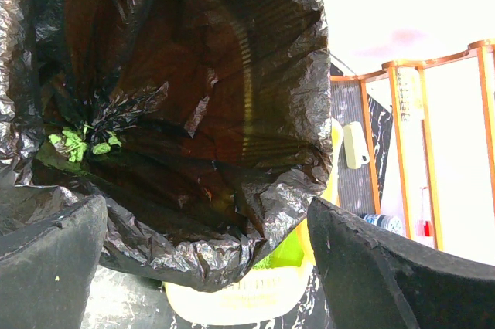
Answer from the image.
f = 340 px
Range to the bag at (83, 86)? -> 398 mm
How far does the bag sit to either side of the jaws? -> 150 mm left
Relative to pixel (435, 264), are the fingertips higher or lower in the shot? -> higher
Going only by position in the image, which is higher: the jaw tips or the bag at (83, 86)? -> the bag at (83, 86)
